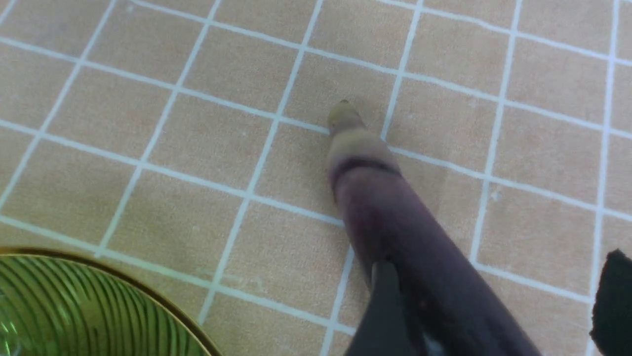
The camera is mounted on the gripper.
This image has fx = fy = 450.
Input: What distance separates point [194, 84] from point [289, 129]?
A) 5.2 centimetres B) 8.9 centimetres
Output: A
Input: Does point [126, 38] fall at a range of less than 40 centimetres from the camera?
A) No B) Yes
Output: B
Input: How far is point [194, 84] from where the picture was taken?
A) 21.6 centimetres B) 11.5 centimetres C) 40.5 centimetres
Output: A
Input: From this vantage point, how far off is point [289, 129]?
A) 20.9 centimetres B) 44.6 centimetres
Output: A
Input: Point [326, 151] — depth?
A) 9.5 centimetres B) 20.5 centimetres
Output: B
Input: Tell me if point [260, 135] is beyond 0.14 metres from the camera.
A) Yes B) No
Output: A
